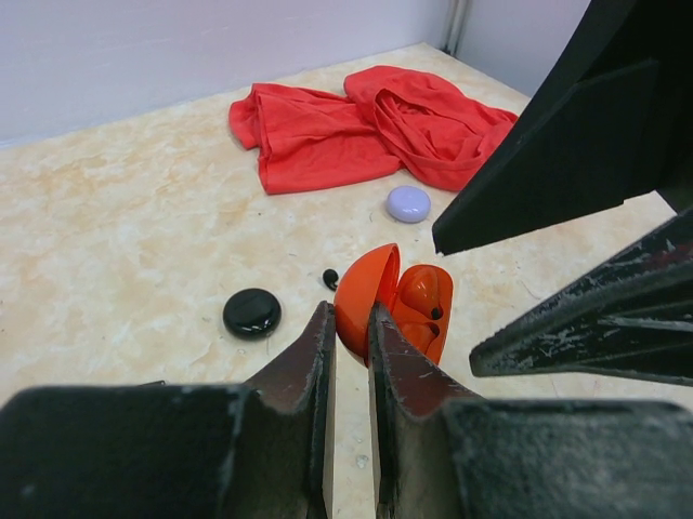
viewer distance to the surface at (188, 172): 0.503m
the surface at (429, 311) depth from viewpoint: 0.152m
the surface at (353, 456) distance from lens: 0.302m
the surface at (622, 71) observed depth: 0.112m
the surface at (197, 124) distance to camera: 0.574m
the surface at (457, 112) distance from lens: 0.585m
